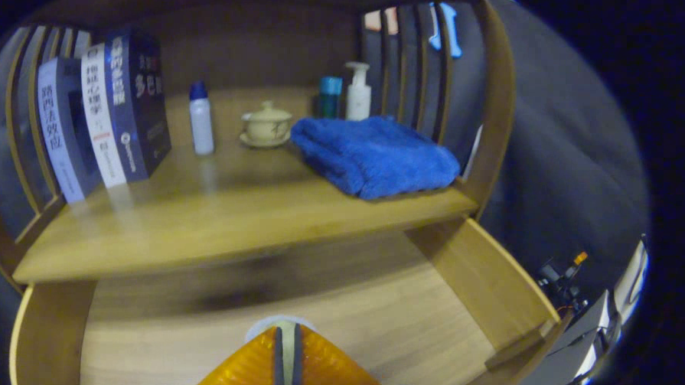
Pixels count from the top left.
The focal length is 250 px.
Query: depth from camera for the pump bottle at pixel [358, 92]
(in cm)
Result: 42.0
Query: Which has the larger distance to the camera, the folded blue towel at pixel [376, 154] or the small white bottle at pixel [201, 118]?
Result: small white bottle
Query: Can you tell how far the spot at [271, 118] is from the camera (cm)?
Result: 34.5
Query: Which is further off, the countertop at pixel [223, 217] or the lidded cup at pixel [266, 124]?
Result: lidded cup
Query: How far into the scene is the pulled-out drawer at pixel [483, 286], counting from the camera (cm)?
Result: 25.3
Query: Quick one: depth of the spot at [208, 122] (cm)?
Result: 32.6
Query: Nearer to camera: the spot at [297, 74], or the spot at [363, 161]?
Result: spot at [363, 161]
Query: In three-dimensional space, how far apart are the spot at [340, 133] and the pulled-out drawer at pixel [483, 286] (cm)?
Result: 27.0
